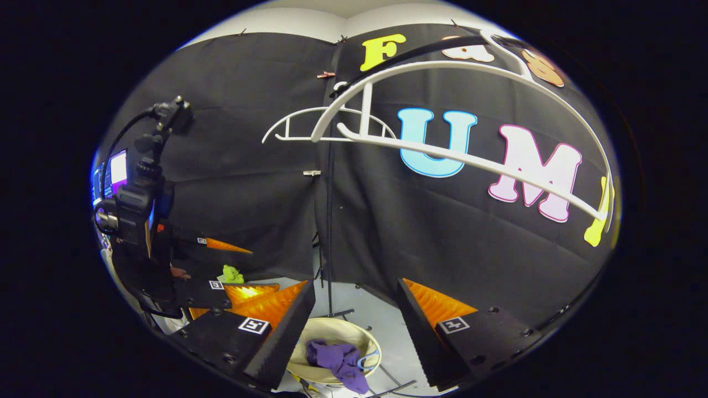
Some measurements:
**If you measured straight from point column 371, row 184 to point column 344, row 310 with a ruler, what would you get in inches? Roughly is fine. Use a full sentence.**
The actual distance between point column 371, row 184 and point column 344, row 310 is close to 35 inches.

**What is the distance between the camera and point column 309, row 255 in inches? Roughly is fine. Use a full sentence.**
In camera coordinates, point column 309, row 255 has a depth of 40 inches.

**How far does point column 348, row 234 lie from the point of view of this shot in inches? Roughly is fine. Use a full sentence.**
Looking through the camera, point column 348, row 234 is about 38 inches away.

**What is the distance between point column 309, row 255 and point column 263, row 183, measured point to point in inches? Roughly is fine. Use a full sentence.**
The distance from point column 309, row 255 to point column 263, row 183 is 22 inches.

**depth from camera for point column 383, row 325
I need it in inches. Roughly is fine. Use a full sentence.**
In this image, the depth of point column 383, row 325 is roughly 32 inches.

